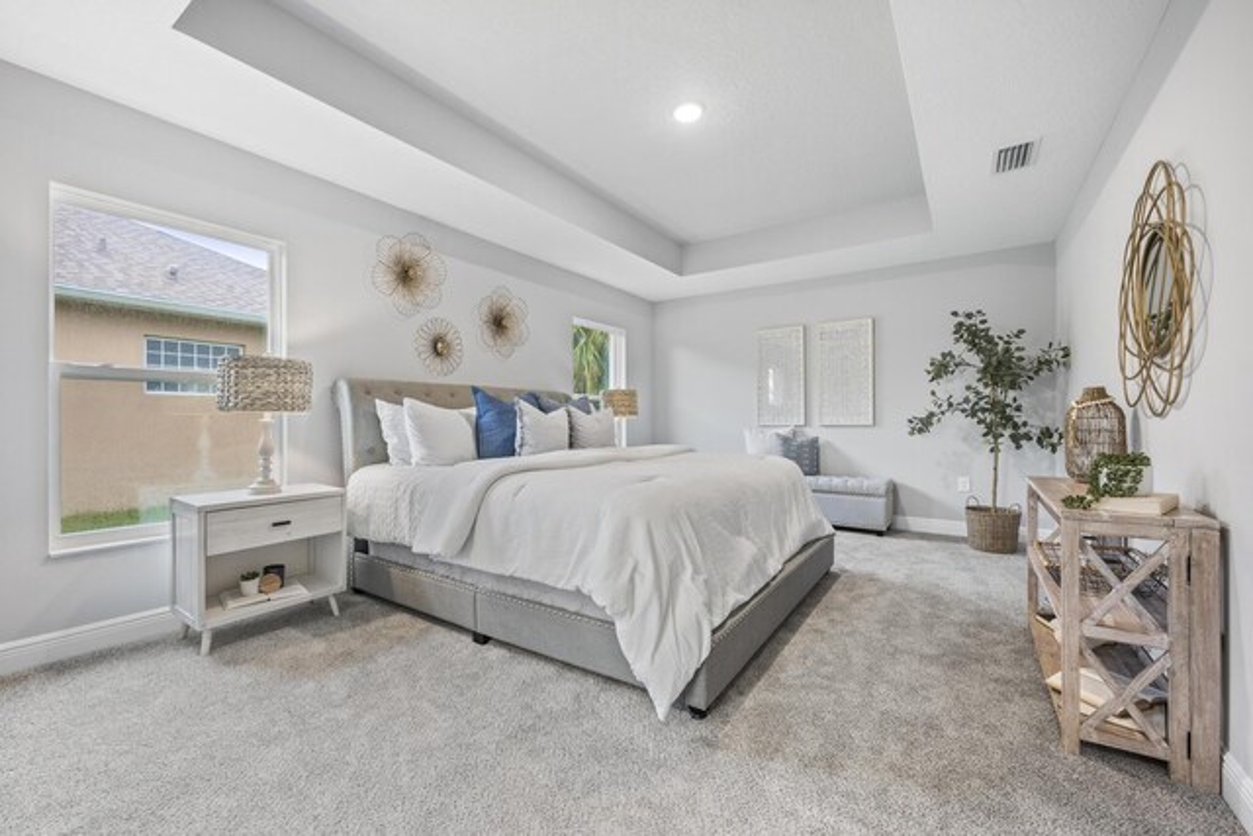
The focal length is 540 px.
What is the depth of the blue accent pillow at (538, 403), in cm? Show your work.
Endpoints: (521, 393), (557, 409)
Real size: about 29.8 cm
Apparent size = sqrt((557 - 521)^2 + (409 - 393)^2) = 39 px
Depth = focal length * real size / apparent size = 540 * 29.8 / 39 = 412.6 cm
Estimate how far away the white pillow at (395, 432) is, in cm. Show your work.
Endpoints: (388, 401), (399, 465)
Real size: about 39.0 cm
Apparent size = sqrt((399 - 388)^2 + (465 - 401)^2) = 65 px
Depth = focal length * real size / apparent size = 540 * 39.0 / 65 = 324.0 cm
